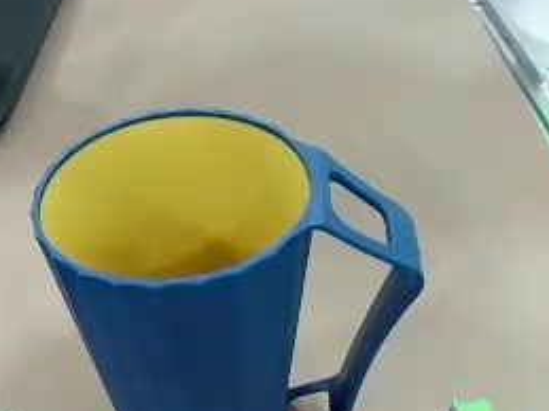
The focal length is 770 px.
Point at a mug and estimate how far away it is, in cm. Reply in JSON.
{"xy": [221, 295], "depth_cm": 18.6}
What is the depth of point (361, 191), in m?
0.219
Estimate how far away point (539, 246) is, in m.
0.346
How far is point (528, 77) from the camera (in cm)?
71.8
